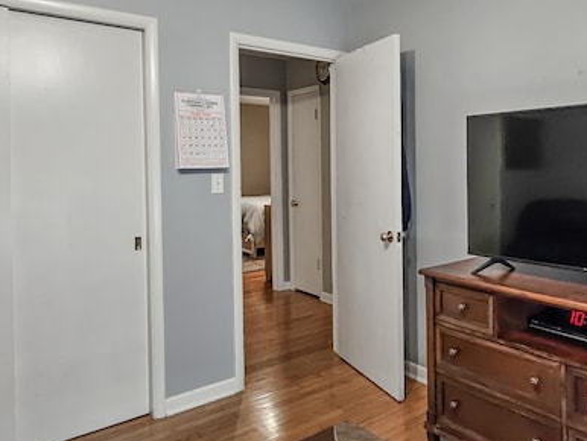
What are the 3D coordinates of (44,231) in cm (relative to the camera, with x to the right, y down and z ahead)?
(-116, 4, 249)

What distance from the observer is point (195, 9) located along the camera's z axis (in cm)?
267

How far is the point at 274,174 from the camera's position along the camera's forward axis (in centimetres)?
515

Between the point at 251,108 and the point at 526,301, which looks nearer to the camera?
the point at 526,301

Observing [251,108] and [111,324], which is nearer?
[111,324]

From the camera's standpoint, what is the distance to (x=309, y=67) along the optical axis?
15.1 ft

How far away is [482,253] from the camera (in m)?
2.13

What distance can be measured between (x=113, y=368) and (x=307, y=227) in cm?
256

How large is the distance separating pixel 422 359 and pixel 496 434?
3.23 feet

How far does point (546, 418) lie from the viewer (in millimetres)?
1736

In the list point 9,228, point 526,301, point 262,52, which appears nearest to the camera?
point 526,301

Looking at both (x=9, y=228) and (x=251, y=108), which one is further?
(x=251, y=108)

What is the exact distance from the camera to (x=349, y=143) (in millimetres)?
2986

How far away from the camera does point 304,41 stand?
305cm

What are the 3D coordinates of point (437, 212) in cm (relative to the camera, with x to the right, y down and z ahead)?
(85, -5, 274)

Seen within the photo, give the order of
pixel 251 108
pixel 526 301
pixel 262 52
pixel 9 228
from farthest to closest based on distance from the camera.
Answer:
pixel 251 108
pixel 262 52
pixel 9 228
pixel 526 301

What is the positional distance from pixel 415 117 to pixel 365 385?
1.64 m

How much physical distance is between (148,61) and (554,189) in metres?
2.09

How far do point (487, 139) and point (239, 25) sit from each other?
5.32 ft

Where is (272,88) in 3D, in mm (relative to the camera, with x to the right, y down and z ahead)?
(-198, -1374, 4935)

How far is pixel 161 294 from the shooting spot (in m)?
2.73

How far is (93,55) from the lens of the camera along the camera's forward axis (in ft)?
8.17

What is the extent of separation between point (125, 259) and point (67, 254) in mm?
263
